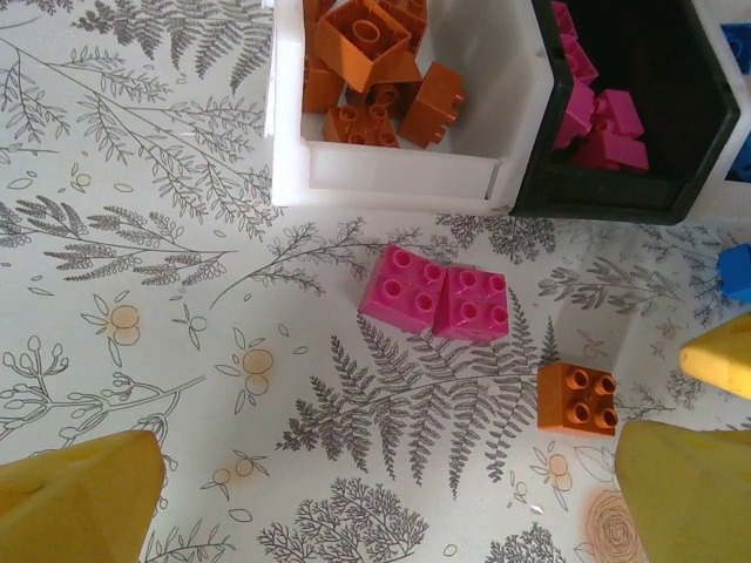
If the robot picked up the blue brick at (733, 264), it would carry it to the pink lego at (403, 292) by moving it to the left in the frame.
To be horizontally centred in the photo, the magenta-pink lego at (577, 120) would need to move left.
With the camera unmoved, the horizontal direction the orange brick at (575, 393) must move in to be centred is left.
The magenta-pink lego at (577, 120) is the target; the vertical direction the orange brick at (575, 393) needs to travel in the image is up.
Sliding the orange brick at (575, 393) over to the pink lego at (403, 292) would move it in the image in this vertical direction: up.
